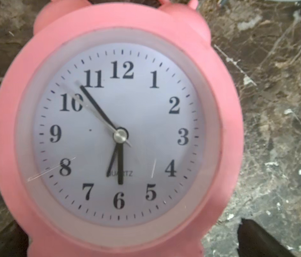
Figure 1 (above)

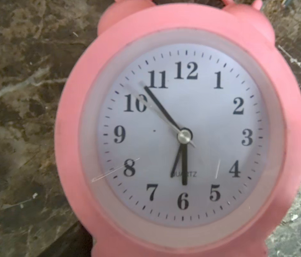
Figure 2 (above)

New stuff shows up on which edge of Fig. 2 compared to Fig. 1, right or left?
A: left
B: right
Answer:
A: left
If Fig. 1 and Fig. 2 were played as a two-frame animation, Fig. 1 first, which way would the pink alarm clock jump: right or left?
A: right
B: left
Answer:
A: right
